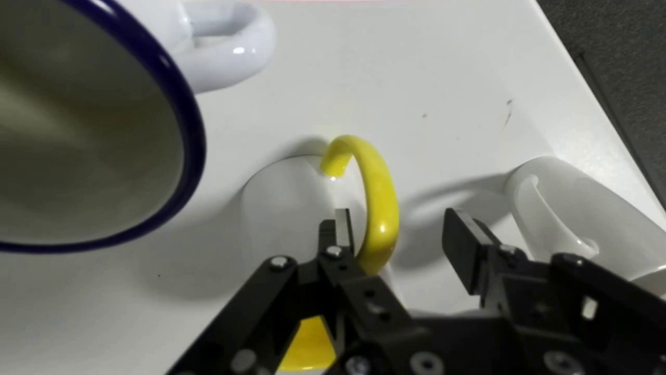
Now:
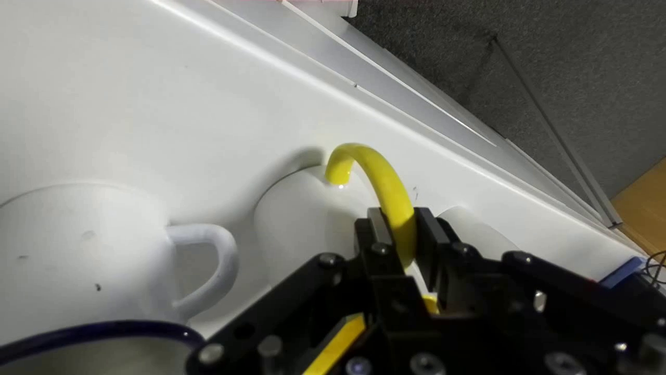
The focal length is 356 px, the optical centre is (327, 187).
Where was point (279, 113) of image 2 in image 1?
out of view
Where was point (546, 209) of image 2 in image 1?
[653, 205]
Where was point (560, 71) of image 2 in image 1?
[650, 106]
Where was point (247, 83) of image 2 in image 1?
out of view
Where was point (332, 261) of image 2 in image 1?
on the gripper
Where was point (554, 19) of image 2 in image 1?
[655, 43]
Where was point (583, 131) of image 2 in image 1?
[664, 180]
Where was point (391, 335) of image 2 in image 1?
on the gripper
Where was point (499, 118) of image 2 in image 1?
hidden
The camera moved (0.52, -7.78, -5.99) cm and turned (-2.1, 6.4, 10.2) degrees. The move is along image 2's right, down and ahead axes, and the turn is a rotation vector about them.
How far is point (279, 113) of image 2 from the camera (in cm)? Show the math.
Match in image 1: out of view, so can't triangulate
Depth by eye ~ 18.3 cm
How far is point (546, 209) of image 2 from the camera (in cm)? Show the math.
Match in image 1: (653, 205)
Lens distortion: small
Without the rotation = (653, 205) rotated by (2.1, -6.4, -10.2) degrees = (584, 141)
Disparity in y = 141 - 209 = -68 px
Pixels from centre = 141 - 187 = -46 px
Depth = (focal length * move down - pixels from centre * move ahead) / disparity = (356 * (-7.78) - (-46) * (-5.99)) / (-68) = (-2769.68 - 275.54) / (-68) = -3045.22 / (-68) = 44.8 cm
